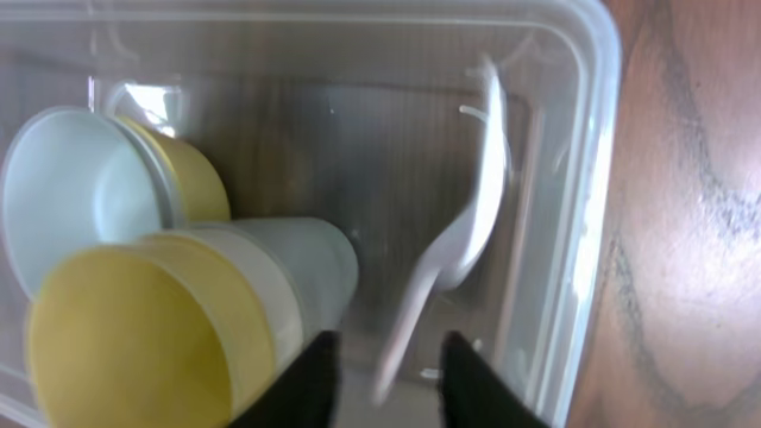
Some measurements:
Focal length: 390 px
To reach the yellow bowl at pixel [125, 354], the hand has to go left.
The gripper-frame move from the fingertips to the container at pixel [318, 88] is 3.6 cm left, 4.1 cm up and 15.5 cm forward.
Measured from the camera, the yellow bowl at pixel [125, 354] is 11.0 cm away.
